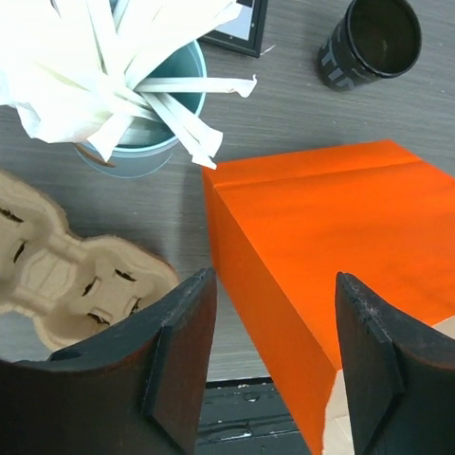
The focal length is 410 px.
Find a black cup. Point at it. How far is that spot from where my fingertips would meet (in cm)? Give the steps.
Where the fingertips would meet: pixel (274, 279), depth ≈ 14.9 cm
Black cup: pixel (372, 32), depth ≈ 45.6 cm
Ahead = object depth - fingertip depth = 45.6 - 14.9 = 30.7 cm
Right of the fingertips ≈ 10.4 cm
Down from the fingertips ≈ -23.9 cm
Total distance = √(ahead² + right² + down²) = √(30.7² + 10.4² + (-23.9)²) = 40.3 cm
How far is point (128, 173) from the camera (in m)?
0.392
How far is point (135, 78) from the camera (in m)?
0.311
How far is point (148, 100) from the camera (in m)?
0.322
